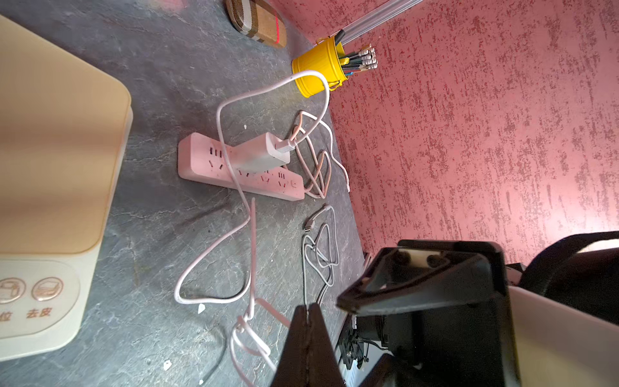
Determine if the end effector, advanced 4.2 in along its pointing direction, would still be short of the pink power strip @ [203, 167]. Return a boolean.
true
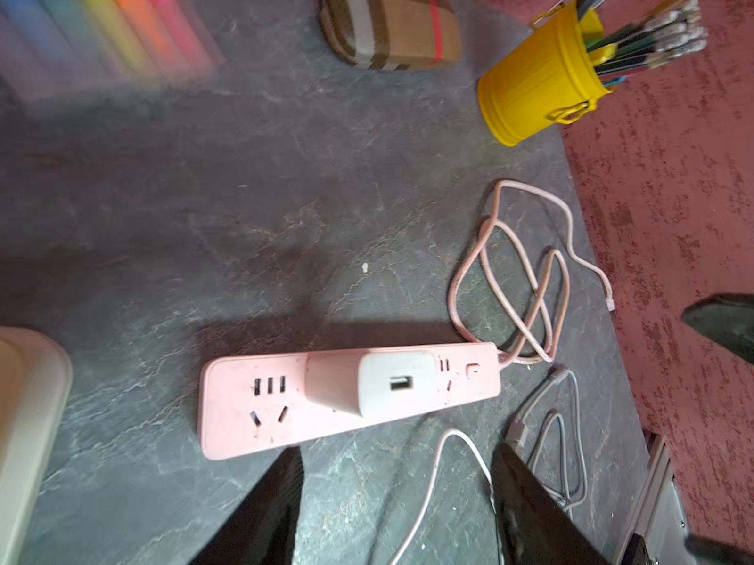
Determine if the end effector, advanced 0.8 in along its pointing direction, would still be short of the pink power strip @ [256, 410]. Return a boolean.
true
